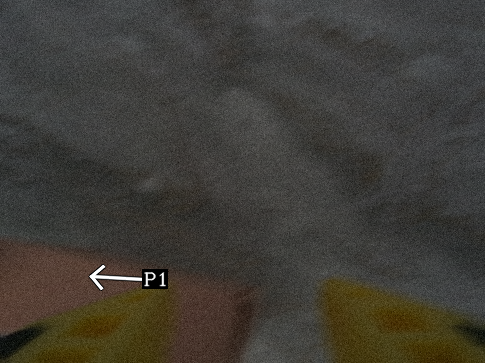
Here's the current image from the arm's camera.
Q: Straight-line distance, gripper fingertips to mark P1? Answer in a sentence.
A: The gap is 9.4cm.
